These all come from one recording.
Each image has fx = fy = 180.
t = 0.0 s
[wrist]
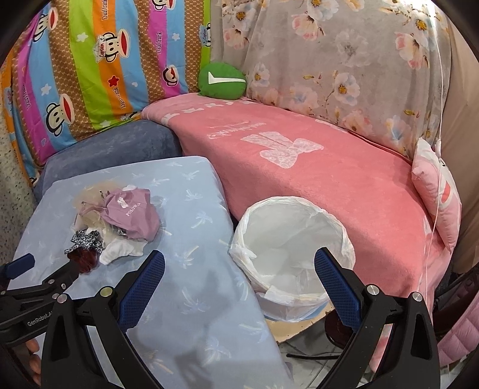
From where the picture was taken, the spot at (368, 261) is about 338 mm away.
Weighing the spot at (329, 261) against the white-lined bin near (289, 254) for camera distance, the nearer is the spot at (329, 261).
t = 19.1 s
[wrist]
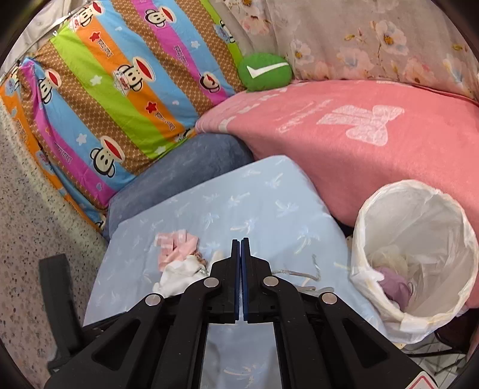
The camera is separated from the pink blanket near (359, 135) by 338 mm.
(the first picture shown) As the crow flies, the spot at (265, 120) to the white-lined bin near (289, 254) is 598 mm.
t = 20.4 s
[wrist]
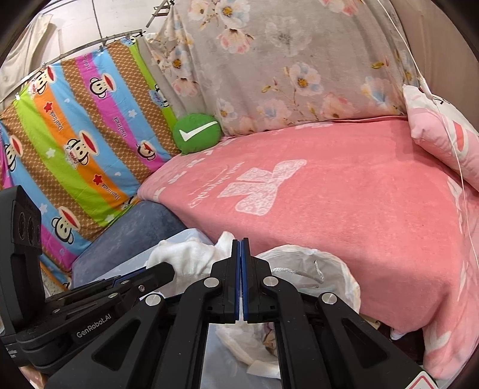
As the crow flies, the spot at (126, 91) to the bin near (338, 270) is 1391 mm.
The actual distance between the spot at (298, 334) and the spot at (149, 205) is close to 1066 mm.
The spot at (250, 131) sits 1145 mm from the camera.
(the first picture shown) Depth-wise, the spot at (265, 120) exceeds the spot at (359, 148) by 128 mm.
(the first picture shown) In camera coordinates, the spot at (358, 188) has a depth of 446 mm.
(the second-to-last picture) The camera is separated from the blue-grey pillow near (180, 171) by 737 mm.
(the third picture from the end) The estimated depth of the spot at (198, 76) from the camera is 1091 mm.
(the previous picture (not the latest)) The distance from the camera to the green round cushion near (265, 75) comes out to 972 mm.
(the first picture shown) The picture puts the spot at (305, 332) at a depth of 773 mm.
